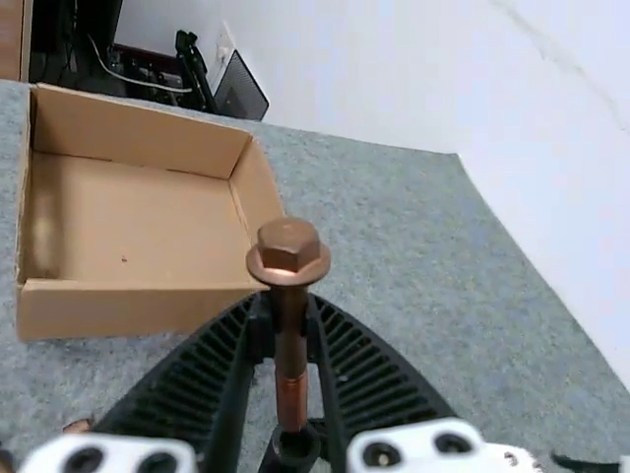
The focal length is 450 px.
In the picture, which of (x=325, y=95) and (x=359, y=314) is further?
(x=325, y=95)

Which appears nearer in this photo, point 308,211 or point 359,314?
point 359,314

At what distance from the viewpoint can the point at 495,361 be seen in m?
0.49

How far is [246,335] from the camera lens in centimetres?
11.4

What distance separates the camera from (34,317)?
290 millimetres

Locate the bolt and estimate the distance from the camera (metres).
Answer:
(288, 254), 0.113 metres

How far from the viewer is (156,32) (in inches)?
77.20

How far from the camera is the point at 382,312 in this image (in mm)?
475

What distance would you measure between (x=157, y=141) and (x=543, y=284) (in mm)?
543

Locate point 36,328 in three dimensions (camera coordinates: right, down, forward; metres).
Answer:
(-0.179, 0.065, 0.300)

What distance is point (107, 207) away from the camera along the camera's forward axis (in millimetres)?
423

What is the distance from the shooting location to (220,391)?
0.306 ft

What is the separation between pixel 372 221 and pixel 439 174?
0.23m

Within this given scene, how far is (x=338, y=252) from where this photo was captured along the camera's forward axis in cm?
51.6

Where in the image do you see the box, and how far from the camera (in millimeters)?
[128, 307], 314 millimeters

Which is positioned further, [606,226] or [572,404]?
[606,226]

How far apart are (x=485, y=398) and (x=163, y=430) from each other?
17.24 inches

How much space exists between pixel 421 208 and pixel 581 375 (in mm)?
285

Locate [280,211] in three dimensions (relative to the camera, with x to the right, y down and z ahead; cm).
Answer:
(-2.3, -1.9, 41.6)
